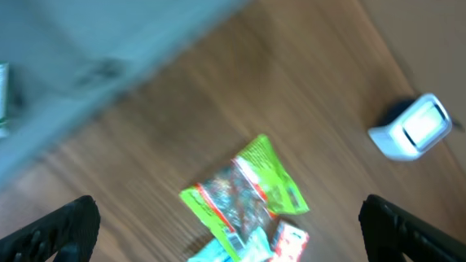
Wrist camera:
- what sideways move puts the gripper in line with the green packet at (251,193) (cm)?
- 3.2 centimetres right
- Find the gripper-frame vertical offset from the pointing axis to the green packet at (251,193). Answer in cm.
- 22.3 centimetres down
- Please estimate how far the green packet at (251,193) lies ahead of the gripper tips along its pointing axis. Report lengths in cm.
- 25.4 centimetres
